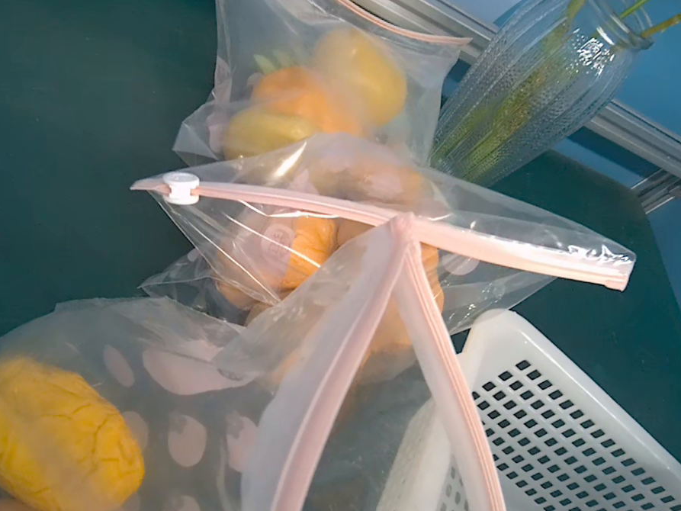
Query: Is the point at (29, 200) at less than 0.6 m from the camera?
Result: yep
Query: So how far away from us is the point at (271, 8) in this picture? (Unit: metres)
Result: approx. 0.394 m
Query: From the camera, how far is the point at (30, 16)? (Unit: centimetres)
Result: approx. 34.6 cm
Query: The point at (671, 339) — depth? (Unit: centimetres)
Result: approx. 66.3 cm
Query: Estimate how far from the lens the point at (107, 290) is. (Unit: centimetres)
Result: approx. 29.2 cm
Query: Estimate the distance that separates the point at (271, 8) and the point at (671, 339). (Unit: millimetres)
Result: approx. 581 mm
